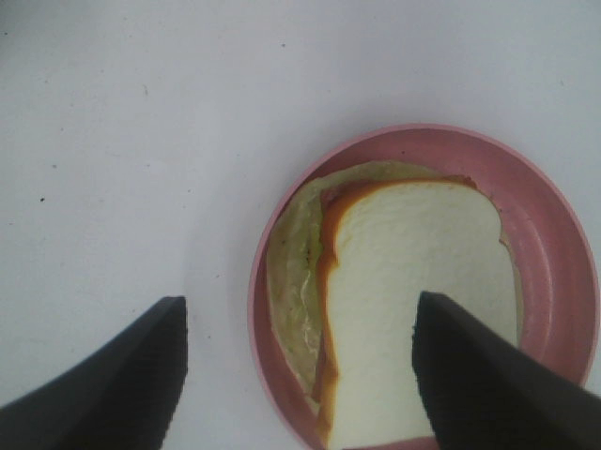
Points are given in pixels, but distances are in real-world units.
distance from the spot at x=474, y=230 to the spot at x=72, y=81 is roughly 24 centimeters
The spot at x=322, y=153 appears at a camera distance of 29 centimeters.
The spot at x=322, y=153 lies at a distance from the spot at x=545, y=240 of about 15 centimeters.
The vector from the spot at x=507, y=36 to the spot at x=434, y=55 has a length of 5 centimeters.
The spot at x=72, y=81 appears at a camera distance of 27 centimeters.
The spot at x=434, y=55 appears at a camera distance of 31 centimeters.
